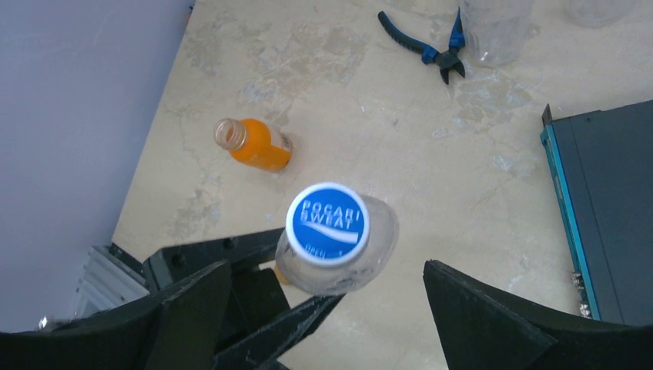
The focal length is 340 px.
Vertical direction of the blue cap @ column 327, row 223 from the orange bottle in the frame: down
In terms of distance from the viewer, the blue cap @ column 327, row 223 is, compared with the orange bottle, closer.
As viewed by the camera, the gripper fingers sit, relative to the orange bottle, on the right.
